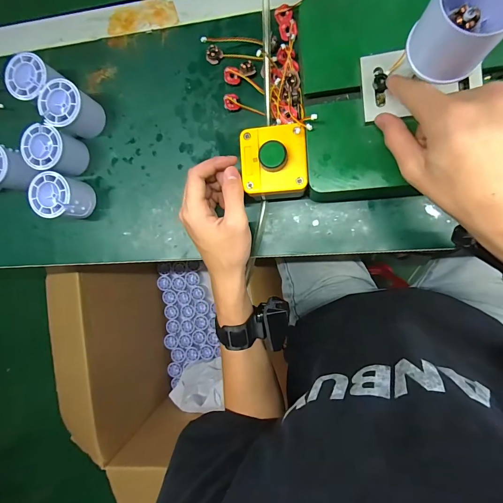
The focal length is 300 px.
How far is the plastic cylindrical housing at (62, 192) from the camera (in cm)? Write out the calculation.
Edges: (27, 195), (96, 195)
Real size ≈ 8.8 cm
Size in the image = 96 − 27 = 69 px
Distance from the camera = focal length × real size ÷ size in the image = 300 × 8.8 ÷ 69 = 38.3 cm
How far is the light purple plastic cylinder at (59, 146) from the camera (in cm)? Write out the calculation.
Edges: (20, 142), (90, 159)
Real size ≈ 9.2 cm
Size in the image = √((90 − 20)² + (159 − 142)²) = 72 px
Distance from the camera = focal length × real size ÷ size in the image = 300 × 9.2 ÷ 72 = 38.3 cm
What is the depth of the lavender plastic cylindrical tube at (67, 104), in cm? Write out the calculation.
Edges: (42, 89), (99, 134)
Real size ≈ 9.3 cm
Size in the image = √((99 − 42)² + (134 − 89)²) = 73 px
Distance from the camera = focal length × real size ÷ size in the image = 300 × 9.3 ÷ 73 = 38.2 cm
